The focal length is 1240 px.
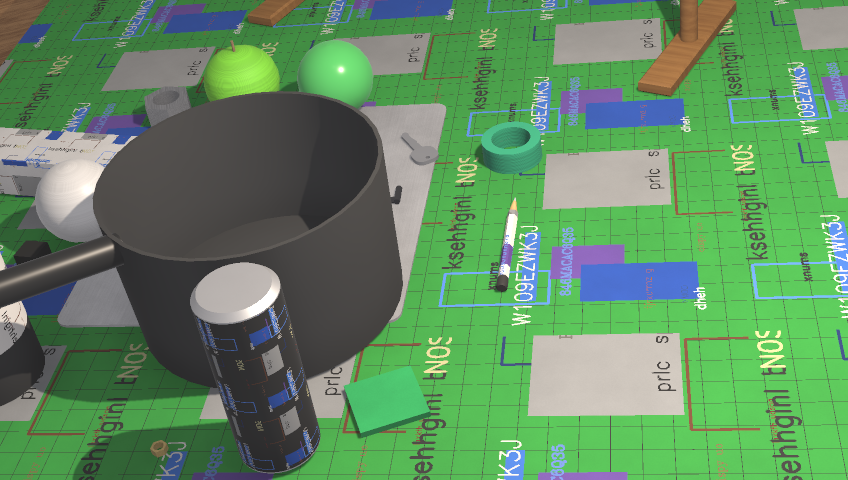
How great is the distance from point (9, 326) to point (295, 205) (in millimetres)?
241

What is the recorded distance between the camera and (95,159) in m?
1.032

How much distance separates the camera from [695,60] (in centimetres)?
109.3

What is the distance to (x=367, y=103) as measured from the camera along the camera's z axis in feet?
3.679

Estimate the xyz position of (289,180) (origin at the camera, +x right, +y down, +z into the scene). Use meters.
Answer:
(-0.105, -0.046, 0.968)

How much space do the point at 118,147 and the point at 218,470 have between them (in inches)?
14.18

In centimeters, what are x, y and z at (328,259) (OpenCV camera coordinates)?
(-6.1, 1.3, 79.8)

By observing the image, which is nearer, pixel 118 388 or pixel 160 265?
pixel 160 265

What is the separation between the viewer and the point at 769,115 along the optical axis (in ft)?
3.344

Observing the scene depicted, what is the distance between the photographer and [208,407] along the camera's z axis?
0.836 m

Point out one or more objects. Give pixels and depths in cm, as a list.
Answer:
- key (420,152): 103.6 cm
- ball (69,200): 96.0 cm

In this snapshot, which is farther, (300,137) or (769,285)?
(300,137)

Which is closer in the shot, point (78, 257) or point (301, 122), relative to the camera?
point (78, 257)

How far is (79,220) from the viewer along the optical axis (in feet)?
3.169

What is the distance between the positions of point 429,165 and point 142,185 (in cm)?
24.1

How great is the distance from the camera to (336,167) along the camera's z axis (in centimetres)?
94.3

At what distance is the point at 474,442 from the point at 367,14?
604 mm

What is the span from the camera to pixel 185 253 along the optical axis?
0.966 m
